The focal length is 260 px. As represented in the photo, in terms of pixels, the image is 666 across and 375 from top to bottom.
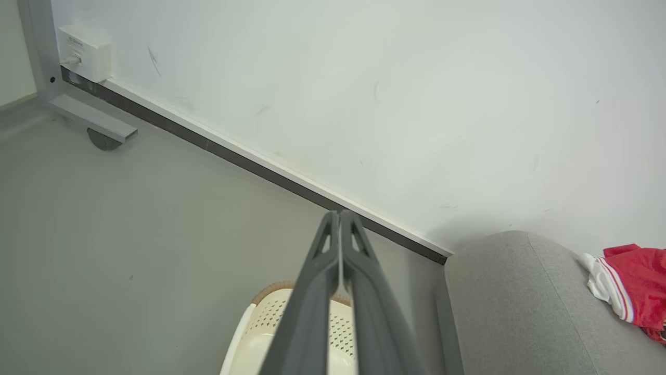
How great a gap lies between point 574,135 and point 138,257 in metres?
0.94

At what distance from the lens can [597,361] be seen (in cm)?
36.6

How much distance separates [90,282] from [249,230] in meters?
0.30

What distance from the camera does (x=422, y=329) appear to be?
67.1 centimetres

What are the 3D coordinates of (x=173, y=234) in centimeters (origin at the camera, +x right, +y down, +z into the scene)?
(-33.0, 7.6, 52.2)

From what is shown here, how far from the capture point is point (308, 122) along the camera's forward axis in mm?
620

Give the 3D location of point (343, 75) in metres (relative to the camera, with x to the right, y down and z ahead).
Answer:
(0.023, -0.263, 0.541)

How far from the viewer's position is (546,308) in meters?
0.45

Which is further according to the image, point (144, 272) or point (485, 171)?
point (485, 171)

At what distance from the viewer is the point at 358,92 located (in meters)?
0.56

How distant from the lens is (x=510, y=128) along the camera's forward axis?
1.846 ft

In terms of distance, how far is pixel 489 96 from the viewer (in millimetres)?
526

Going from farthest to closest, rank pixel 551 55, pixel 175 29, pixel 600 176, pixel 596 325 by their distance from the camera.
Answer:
pixel 600 176
pixel 175 29
pixel 551 55
pixel 596 325

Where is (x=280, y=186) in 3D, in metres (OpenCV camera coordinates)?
(-0.155, -0.036, 0.756)

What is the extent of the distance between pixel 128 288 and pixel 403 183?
64.2 centimetres

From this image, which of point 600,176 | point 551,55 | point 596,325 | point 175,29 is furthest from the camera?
point 600,176

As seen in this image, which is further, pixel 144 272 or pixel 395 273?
pixel 395 273

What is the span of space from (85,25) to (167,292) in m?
0.62

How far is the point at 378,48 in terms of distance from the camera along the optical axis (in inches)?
19.68

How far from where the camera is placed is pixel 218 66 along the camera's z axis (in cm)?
56.4

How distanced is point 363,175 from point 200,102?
0.46 metres

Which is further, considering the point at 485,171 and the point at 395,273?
the point at 395,273

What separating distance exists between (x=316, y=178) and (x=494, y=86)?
46.8 centimetres
